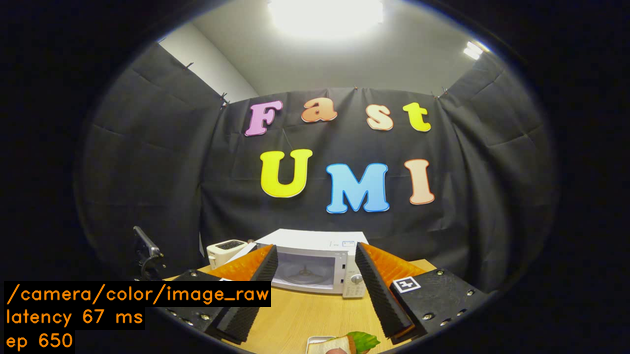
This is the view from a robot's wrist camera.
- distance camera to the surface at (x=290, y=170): 888 mm
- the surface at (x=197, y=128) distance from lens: 899 mm
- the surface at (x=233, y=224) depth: 848 mm
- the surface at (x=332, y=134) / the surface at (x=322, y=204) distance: 460 mm
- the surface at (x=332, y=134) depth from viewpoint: 902 mm
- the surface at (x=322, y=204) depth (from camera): 827 mm
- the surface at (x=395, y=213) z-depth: 753 mm
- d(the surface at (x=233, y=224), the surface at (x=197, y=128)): 861 mm
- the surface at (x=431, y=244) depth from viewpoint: 656 mm
